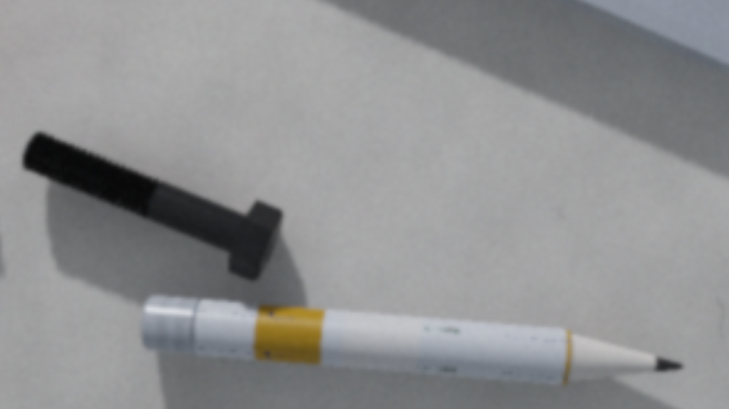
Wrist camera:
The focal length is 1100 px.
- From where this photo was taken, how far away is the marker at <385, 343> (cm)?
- About 24.9 centimetres.
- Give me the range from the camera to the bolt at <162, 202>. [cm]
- About 25.2 centimetres.
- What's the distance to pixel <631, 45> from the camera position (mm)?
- About 258 millimetres.
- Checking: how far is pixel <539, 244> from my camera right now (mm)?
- About 260 millimetres.
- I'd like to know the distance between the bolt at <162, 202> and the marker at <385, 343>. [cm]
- About 6.0 centimetres.
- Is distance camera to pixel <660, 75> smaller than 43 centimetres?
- Yes.
